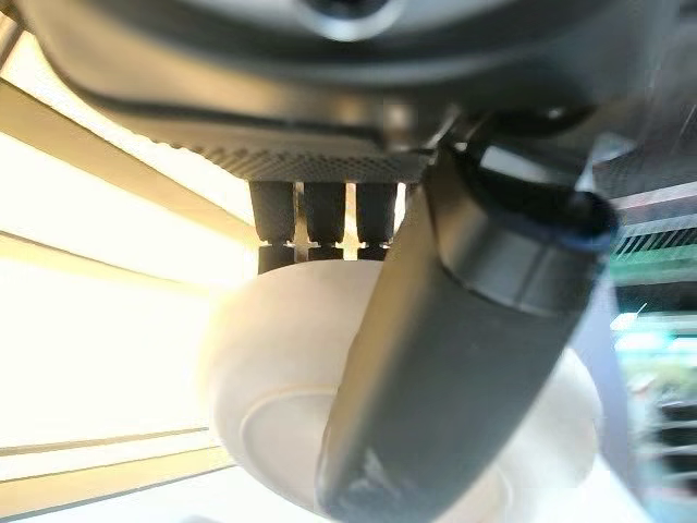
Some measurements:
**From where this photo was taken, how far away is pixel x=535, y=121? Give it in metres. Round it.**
0.05

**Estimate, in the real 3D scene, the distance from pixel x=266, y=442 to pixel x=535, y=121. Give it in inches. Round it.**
5

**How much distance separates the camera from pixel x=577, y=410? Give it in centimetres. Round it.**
11

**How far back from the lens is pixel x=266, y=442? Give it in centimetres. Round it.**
11

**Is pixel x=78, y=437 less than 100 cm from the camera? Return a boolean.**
true

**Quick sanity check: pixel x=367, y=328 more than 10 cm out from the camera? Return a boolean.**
false

